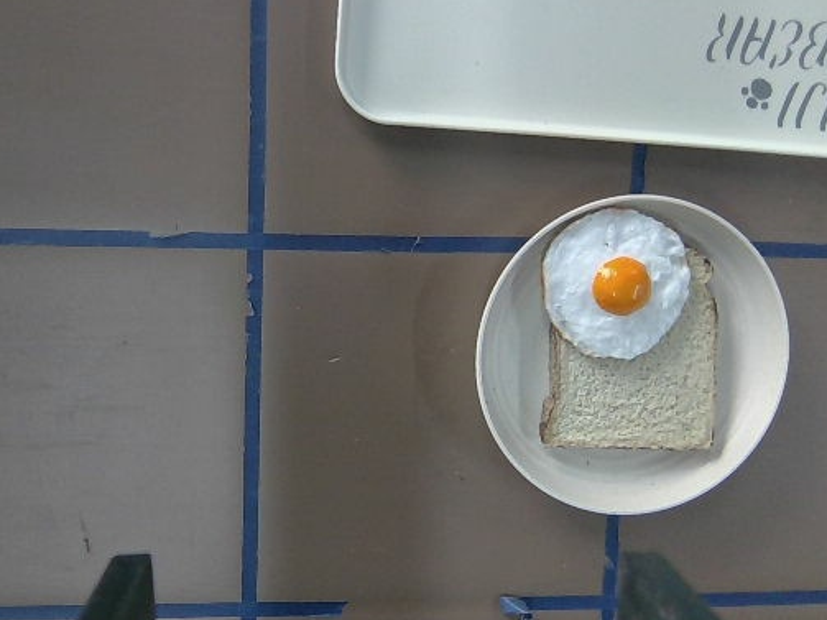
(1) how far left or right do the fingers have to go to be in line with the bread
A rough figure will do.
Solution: right: 19 cm
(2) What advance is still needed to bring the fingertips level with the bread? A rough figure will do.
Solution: 31 cm
